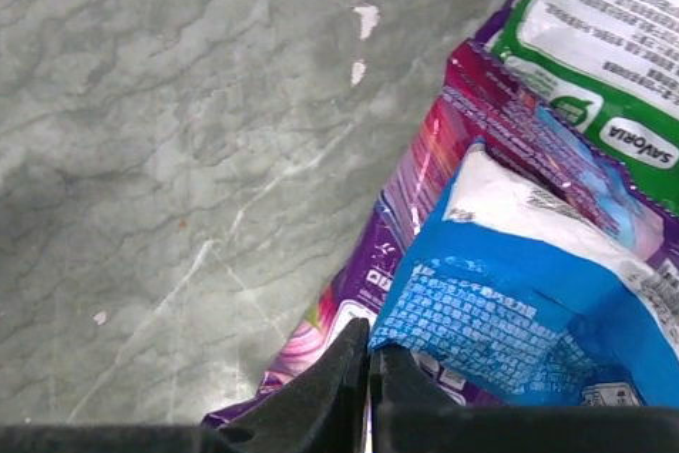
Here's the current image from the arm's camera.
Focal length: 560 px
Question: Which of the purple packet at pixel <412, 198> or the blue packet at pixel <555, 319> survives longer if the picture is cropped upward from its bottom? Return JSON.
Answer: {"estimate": "the purple packet"}

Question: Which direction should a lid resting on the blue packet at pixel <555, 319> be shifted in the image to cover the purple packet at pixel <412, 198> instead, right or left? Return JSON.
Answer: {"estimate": "left"}

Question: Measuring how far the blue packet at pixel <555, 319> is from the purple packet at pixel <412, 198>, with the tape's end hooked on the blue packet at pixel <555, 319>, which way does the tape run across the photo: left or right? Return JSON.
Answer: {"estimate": "left"}

